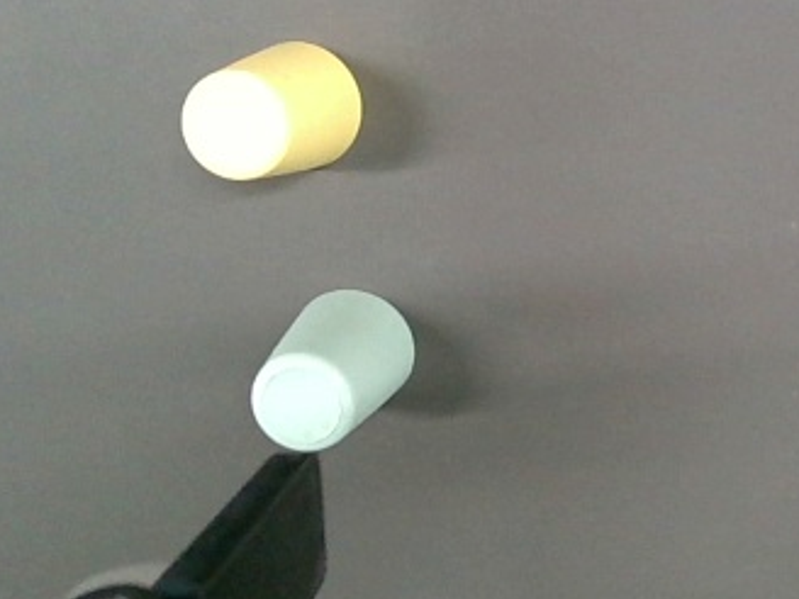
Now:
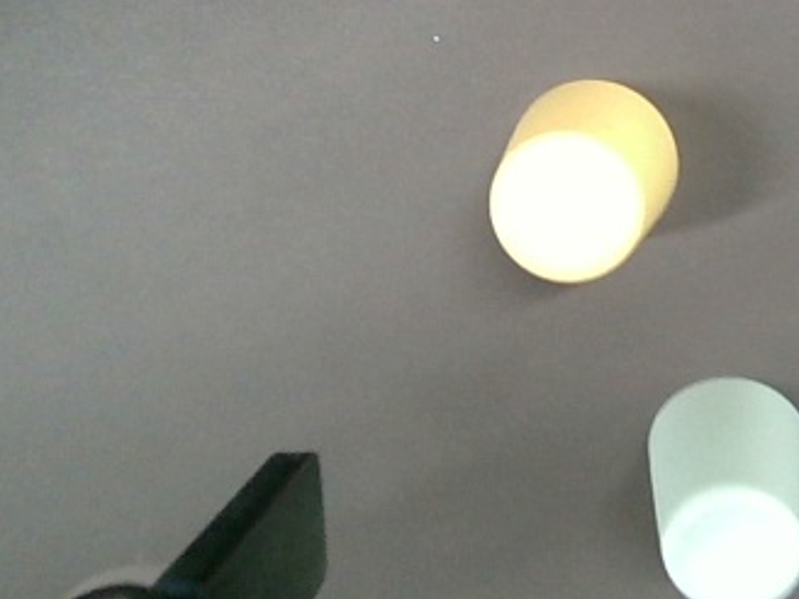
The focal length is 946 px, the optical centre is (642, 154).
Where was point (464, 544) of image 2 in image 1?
[136, 369]
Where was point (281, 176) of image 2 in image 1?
[61, 52]
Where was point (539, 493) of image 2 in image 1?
[203, 343]
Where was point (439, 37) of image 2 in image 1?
out of view
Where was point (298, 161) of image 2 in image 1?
[77, 45]
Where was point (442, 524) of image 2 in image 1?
[123, 350]
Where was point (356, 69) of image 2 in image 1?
out of view
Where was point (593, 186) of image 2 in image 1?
[253, 113]
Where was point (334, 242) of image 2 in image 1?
[91, 113]
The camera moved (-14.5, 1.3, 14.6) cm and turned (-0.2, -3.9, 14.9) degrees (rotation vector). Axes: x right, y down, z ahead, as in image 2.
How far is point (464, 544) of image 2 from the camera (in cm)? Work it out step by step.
In image 1: (136, 369)
Lens distortion: small
With the camera's turn undone = (136, 369) rotated by (0.2, 3.9, -14.9) degrees = (284, 470)
Disparity in x = 284 - 464 = -180 px
Pixels from centre = 284 - 642 = -358 px
Depth = (focal length * move right - pixels from centre * move ahead) / disparity = (946 * (-14.5) - (-358) * 14.6) / (-180) = (-13717 - (-5226.8)) / (-180) = -8490.2 / (-180) = 47.2 cm
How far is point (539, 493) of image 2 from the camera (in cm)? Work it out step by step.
In image 1: (203, 343)
Lens distortion: small
With the camera's turn undone = (203, 343) rotated by (0.2, 3.9, -14.9) degrees = (339, 430)
Disparity in x = 339 - 539 = -200 px
Pixels from centre = 339 - 642 = -303 px
Depth = (focal length * move right - pixels from centre * move ahead) / disparity = (946 * (-14.5) - (-303) * 14.6) / (-200) = (-13717 - (-4423.8)) / (-200) = -9293.2 / (-200) = 46.5 cm
